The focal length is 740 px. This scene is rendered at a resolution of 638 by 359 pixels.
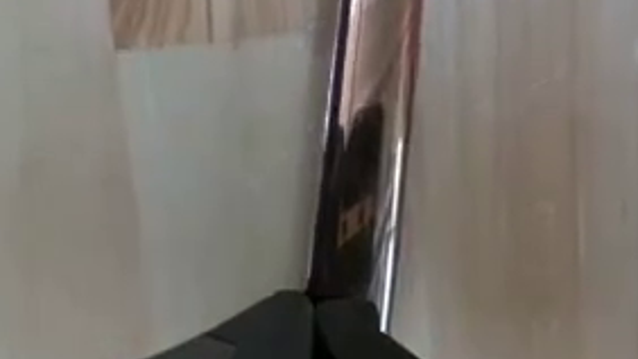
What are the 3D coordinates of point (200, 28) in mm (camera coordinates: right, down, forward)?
(-17, -21, 103)

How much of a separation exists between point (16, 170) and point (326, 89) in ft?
0.153

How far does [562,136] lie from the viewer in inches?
4.45

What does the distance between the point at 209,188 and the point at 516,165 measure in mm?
46

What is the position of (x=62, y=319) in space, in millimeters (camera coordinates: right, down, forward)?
(-39, 21, 108)

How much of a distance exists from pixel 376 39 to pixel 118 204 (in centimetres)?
4.4

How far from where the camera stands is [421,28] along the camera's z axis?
0.107 metres

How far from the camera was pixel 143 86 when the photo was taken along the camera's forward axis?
0.340ft

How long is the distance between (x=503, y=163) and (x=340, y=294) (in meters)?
0.031

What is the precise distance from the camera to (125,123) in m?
0.104

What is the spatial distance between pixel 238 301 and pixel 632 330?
0.204 feet

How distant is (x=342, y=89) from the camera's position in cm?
10.6

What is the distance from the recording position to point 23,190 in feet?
0.341

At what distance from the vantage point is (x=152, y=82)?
0.340 feet

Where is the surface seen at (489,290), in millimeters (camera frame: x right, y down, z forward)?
(26, 17, 116)

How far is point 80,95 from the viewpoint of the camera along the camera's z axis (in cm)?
10.3

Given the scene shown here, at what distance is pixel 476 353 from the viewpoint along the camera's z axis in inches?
4.66

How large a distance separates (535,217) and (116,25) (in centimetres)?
6.8
